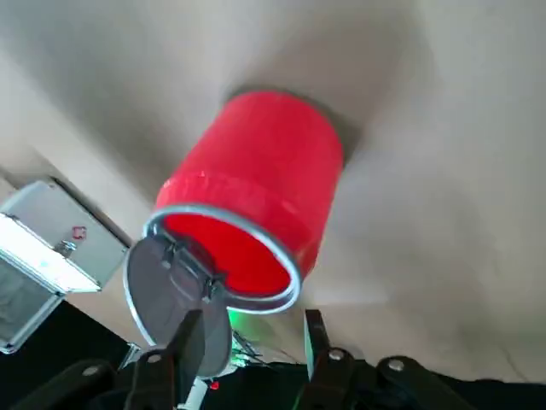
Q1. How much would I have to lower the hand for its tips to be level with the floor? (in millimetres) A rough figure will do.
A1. 304 millimetres

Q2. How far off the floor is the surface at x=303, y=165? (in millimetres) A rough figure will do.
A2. 108 millimetres

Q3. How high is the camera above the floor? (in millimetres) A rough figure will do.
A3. 368 millimetres

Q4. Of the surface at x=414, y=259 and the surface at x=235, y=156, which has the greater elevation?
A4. the surface at x=235, y=156

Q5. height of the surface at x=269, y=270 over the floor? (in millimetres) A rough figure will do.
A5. 173 millimetres

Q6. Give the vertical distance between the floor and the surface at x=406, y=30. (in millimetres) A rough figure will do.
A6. 0 millimetres

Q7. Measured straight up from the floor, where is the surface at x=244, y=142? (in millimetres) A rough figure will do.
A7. 115 millimetres

